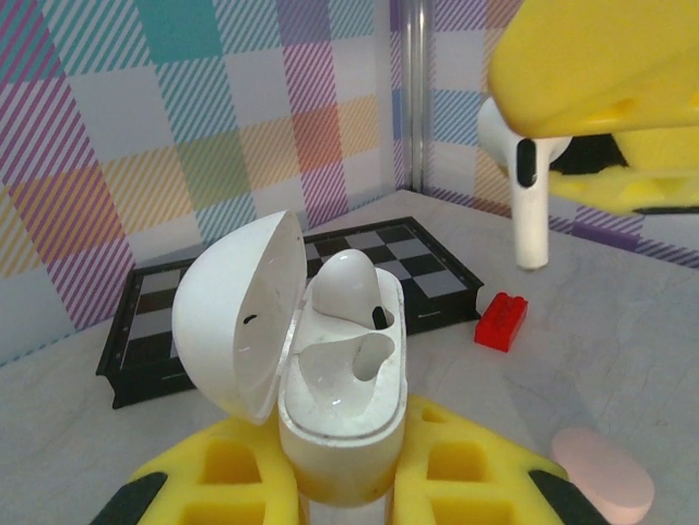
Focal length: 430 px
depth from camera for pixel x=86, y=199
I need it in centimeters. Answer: about 47 centimetres
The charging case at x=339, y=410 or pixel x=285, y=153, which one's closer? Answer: the charging case at x=339, y=410
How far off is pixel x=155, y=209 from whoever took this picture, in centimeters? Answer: about 52 centimetres
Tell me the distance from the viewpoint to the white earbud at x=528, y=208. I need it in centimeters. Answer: about 7 centimetres
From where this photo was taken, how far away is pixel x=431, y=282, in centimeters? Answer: about 43 centimetres
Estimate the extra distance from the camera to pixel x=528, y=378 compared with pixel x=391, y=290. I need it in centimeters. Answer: about 28 centimetres
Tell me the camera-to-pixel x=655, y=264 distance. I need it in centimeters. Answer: about 50 centimetres
